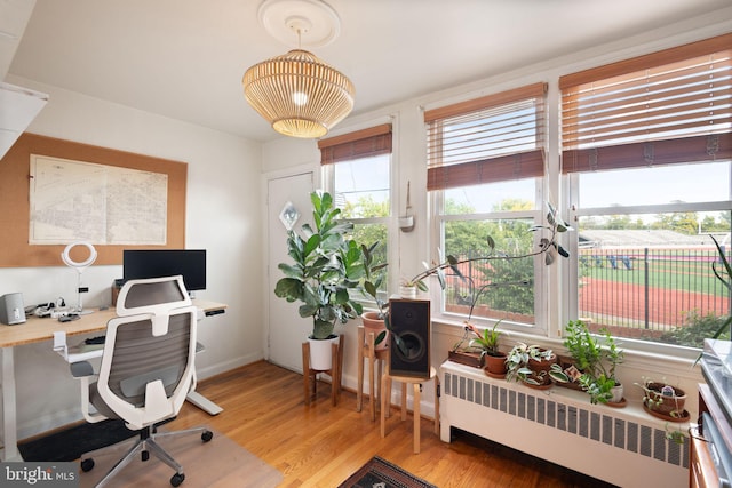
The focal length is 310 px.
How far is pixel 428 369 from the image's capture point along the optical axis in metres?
2.08

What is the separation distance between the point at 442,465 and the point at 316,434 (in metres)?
0.88

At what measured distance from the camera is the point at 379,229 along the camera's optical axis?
283 cm

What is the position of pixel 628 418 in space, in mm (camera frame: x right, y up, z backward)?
(1304, -869, -1548)

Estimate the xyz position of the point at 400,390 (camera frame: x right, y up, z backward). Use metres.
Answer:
(0.29, -1.23, -2.61)

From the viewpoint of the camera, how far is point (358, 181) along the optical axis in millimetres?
2967

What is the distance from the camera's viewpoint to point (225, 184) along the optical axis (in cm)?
337

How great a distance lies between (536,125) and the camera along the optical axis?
2.05 m

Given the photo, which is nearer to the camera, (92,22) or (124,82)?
(92,22)

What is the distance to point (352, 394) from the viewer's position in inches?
112

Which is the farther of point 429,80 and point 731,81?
point 429,80

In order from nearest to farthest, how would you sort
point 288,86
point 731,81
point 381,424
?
point 288,86 < point 731,81 < point 381,424

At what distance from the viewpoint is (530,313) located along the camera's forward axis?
6.93 ft

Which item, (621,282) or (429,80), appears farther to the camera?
(429,80)

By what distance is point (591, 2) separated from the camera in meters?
1.48

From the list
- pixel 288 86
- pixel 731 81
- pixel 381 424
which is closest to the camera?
pixel 288 86

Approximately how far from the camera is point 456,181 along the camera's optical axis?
233cm

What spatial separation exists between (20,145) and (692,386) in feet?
14.3

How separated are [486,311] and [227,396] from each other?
7.73 ft

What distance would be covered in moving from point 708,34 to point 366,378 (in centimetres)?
313

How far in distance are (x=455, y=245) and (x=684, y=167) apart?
4.37ft

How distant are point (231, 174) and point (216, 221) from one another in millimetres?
552

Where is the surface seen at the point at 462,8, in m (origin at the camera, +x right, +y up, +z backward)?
(0.47, 1.15, -1.53)
